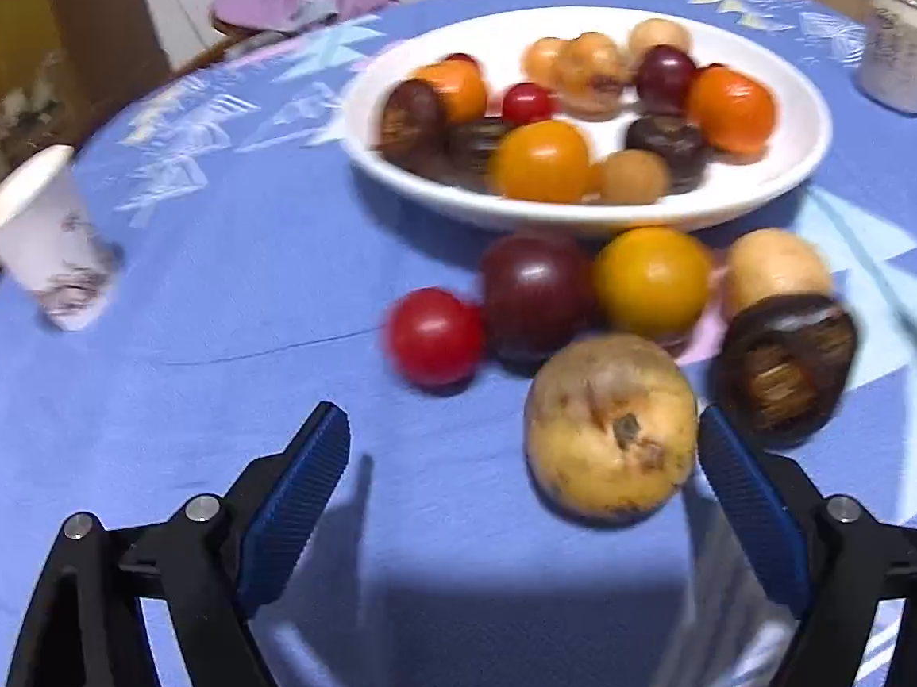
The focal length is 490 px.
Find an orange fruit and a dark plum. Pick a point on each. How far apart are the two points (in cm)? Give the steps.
Orange fruit: at (652, 280), depth: about 13.8 cm
Dark plum: at (536, 289), depth: about 13.8 cm
Difference across the image: about 3.4 cm
Depth difference = 13.8 - 13.8 = 0.0 cm
Distance = sqrt(difference across the image^2 + depth difference^2) = sqrt(3.4^2 + 0.0^2) = 3.4 cm
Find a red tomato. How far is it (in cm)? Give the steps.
Position in the image: (435, 335)
Edge pixels: (385, 321), (484, 359)
Span in the image = sqrt((484 - 385)^2 + (359 - 321)^2) = 106 px
Physical span: about 3.2 cm
Distance from the camera = focal length * physical span / span in the image = 490 * 3.2 / 106 = 14.8 cm
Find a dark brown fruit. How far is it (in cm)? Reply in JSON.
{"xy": [785, 367], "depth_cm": 11.6}
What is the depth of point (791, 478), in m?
0.076
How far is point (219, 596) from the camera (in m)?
0.049
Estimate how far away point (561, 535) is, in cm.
11.9
